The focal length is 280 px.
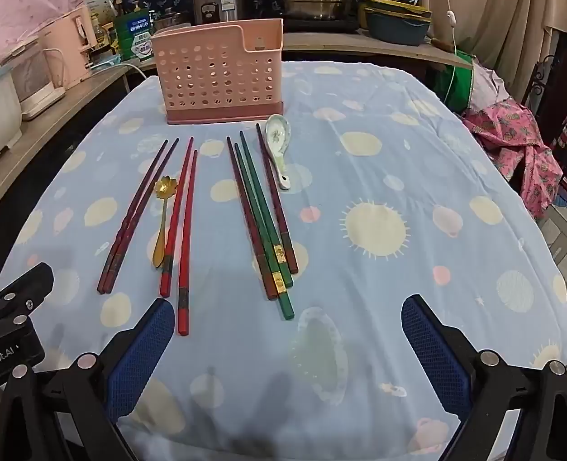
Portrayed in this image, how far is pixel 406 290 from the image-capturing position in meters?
0.210

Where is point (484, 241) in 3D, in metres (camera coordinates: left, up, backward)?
(-0.205, -0.013, -0.234)

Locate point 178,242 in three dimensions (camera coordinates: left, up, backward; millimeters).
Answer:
(98, -12, -250)

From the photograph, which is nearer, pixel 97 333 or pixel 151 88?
pixel 97 333

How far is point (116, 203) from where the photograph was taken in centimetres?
28.9

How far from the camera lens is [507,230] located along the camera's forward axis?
0.786ft

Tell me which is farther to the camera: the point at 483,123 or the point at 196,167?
the point at 483,123

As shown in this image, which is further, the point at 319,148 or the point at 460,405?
the point at 319,148

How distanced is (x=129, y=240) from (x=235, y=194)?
0.121 m

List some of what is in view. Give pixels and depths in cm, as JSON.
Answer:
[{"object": "pink perforated utensil holder", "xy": [220, 74], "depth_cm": 33.6}, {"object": "gold flower spoon", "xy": [162, 222], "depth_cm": 26.8}, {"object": "white ceramic spoon", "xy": [280, 149], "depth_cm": 33.5}]

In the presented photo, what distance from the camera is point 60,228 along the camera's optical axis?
266 mm

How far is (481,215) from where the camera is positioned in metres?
0.255

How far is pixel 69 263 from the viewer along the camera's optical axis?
235 mm

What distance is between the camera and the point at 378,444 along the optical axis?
0.136 metres

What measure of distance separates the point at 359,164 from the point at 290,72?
1.153ft

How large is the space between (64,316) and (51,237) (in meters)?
0.122

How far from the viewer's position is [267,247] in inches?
9.40

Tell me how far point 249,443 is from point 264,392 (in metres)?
0.038
